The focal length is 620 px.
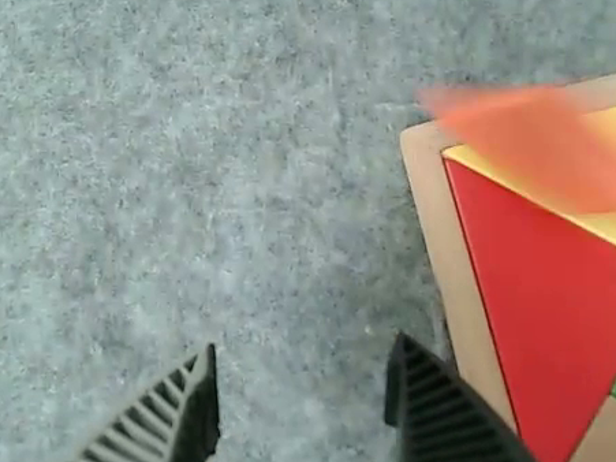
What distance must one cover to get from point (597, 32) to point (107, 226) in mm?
157

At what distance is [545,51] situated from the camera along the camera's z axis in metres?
0.190

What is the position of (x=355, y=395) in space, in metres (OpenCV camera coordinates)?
(0.014, 0.048, 0.181)

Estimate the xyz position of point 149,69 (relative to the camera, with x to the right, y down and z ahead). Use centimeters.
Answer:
(-5.0, -5.1, 19.8)

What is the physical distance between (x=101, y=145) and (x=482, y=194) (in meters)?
0.117

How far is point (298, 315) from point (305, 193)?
0.121ft

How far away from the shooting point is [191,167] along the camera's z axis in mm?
193

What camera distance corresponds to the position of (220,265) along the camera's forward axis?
0.617 feet

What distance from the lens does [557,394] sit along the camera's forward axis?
170 millimetres

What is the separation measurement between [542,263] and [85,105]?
14.5 cm

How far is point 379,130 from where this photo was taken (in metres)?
0.190

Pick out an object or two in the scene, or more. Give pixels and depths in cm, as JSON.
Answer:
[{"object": "red triangle", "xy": [555, 291], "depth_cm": 17.3}, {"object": "square wooden tray", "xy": [430, 216], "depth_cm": 18.1}]

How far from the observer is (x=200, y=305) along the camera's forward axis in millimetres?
187

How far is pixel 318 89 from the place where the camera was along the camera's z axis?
0.194 meters

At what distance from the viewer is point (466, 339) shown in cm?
17.5
